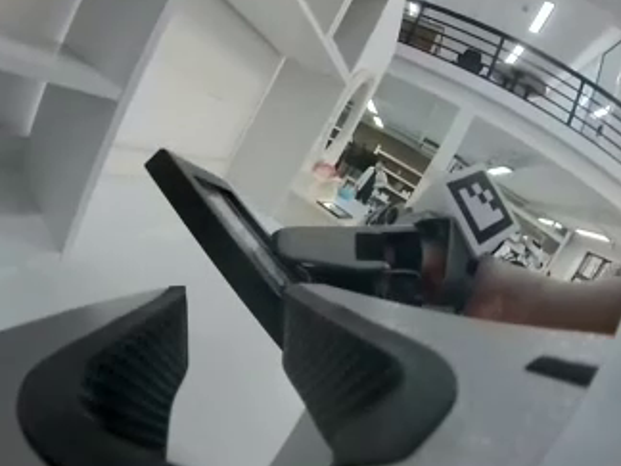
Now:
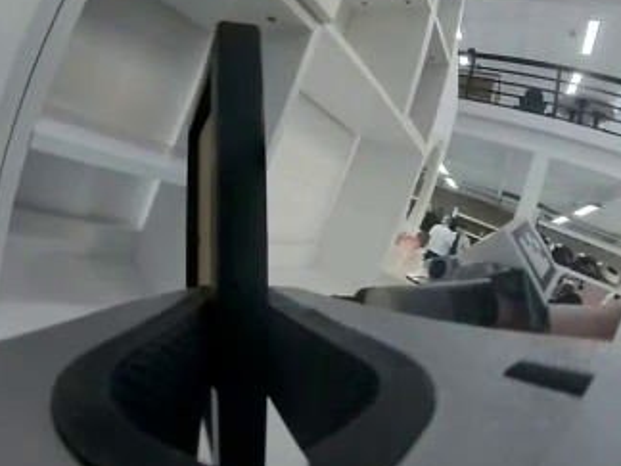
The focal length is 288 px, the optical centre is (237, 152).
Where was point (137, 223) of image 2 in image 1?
[23, 128]
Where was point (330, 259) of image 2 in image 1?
[242, 179]
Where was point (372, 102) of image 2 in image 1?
[294, 16]
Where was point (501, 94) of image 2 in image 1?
[441, 47]
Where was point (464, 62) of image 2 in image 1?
[413, 9]
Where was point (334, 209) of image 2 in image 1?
[251, 129]
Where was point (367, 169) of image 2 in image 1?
[288, 92]
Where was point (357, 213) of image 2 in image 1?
[273, 135]
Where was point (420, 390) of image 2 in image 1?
on the gripper
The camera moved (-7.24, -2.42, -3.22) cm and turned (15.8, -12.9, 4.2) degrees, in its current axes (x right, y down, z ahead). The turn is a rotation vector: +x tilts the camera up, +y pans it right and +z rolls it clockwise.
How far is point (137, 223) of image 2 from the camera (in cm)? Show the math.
In image 1: (23, 128)
Lens distortion: too large to triangulate
Depth: about 55.0 cm
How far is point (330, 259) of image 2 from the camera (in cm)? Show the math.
In image 1: (242, 179)
Lens distortion: too large to triangulate
Depth: about 97.7 cm
